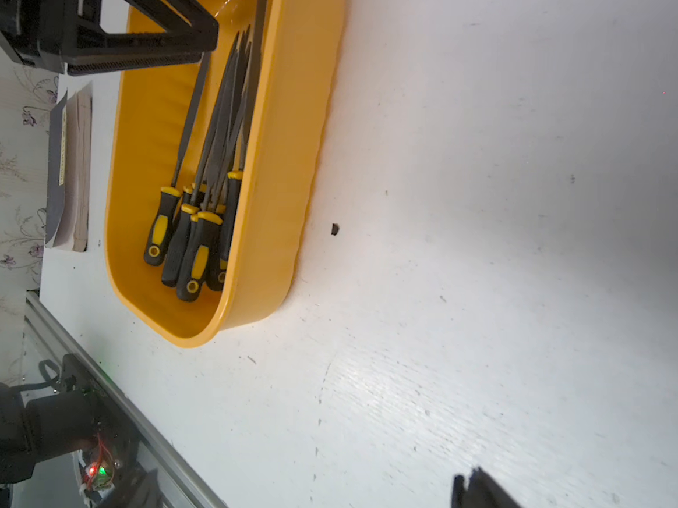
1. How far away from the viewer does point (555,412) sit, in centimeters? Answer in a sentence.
The picture puts point (555,412) at a depth of 17.4 centimetres.
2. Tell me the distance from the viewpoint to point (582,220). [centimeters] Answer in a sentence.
Relative to the camera, point (582,220) sits at a depth of 17.1 centimetres.
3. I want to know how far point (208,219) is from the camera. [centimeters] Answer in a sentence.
Point (208,219) lies at roughly 27.8 centimetres from the camera.
